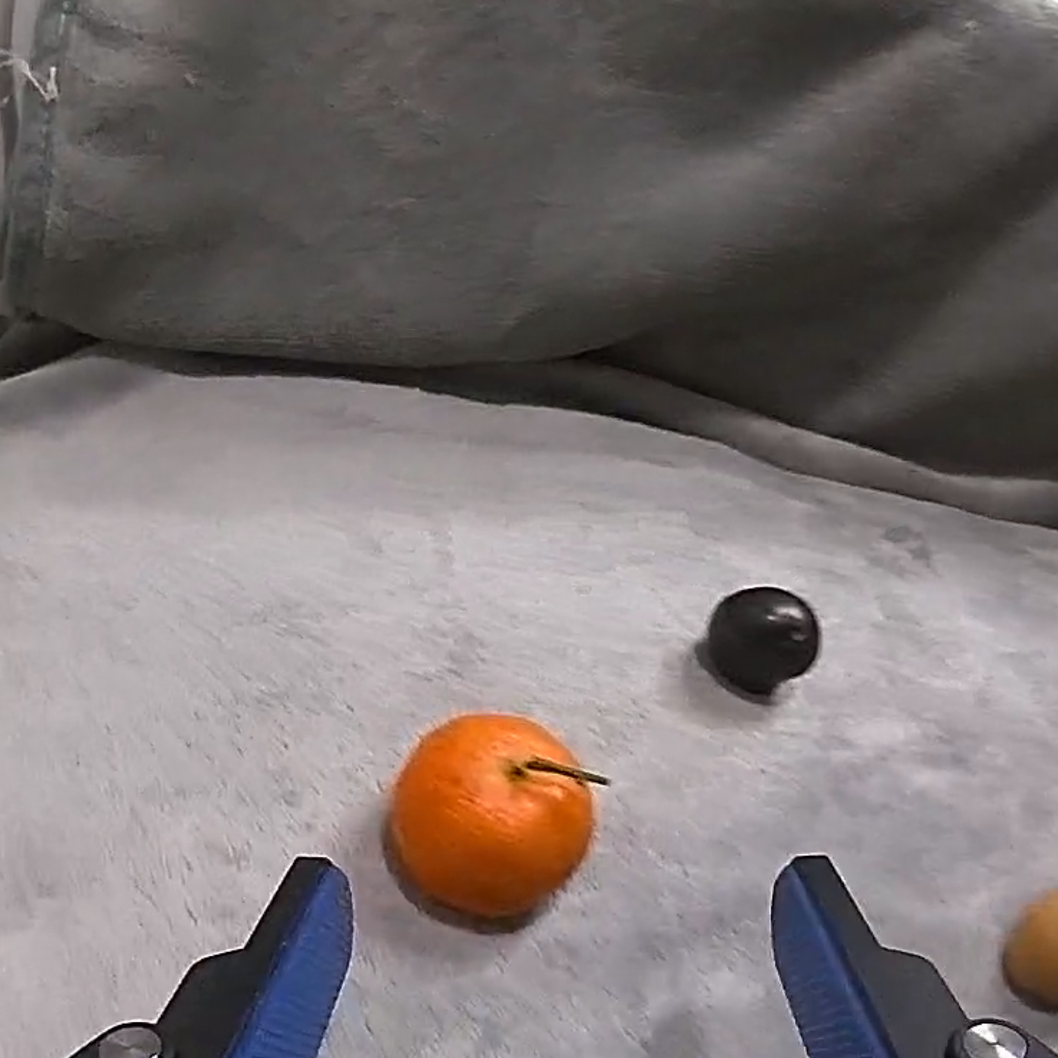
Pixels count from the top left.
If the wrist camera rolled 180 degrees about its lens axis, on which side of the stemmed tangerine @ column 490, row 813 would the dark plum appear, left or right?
Left.
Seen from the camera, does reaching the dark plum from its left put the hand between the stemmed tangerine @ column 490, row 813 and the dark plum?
Yes.
